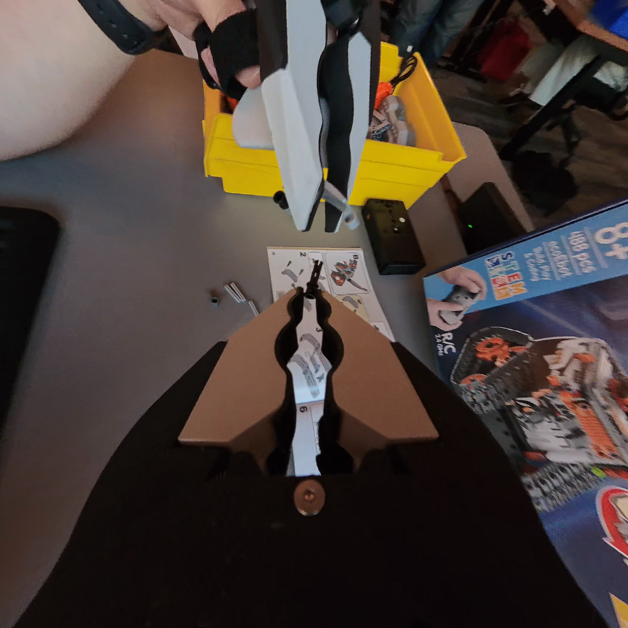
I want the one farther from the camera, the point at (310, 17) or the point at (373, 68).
point at (373, 68)
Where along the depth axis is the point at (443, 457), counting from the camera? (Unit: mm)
60
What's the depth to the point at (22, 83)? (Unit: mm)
200
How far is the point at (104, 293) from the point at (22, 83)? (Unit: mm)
165
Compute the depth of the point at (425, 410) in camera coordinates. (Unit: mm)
71
